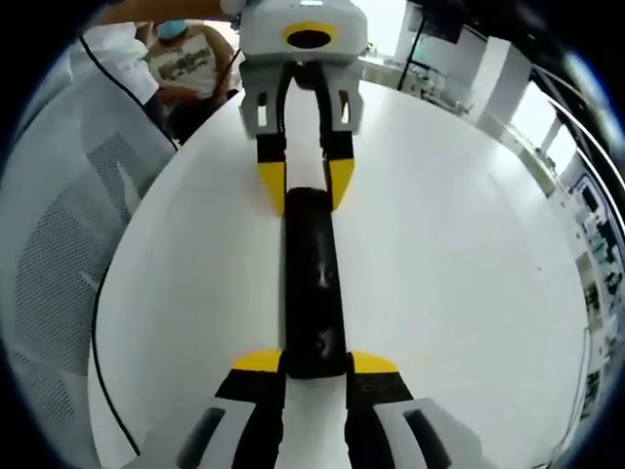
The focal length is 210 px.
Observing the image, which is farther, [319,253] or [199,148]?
[199,148]

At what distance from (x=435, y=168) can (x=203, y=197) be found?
1.038ft

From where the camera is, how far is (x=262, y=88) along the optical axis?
0.366 ft

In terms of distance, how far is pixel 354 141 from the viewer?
0.264 m

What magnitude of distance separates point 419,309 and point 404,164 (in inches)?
7.84

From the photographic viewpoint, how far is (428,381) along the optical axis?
0.391 feet

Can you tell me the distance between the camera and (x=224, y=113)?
11.41 inches

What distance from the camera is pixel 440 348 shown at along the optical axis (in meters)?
0.133

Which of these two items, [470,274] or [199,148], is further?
[199,148]

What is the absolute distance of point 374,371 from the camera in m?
0.080

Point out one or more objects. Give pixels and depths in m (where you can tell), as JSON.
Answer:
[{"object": "remote control", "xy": [312, 285], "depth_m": 0.128}, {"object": "seated person", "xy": [182, 68]}]

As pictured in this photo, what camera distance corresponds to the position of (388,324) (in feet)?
0.465

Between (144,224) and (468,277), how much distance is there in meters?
0.344

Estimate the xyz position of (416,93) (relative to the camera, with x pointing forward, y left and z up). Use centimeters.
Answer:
(175.7, -126.0, 192.7)

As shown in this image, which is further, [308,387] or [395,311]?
[395,311]

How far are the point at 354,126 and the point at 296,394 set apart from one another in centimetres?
19.5

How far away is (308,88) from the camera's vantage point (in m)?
0.137

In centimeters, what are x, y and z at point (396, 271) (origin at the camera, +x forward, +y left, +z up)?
(16.6, -7.1, -1.8)
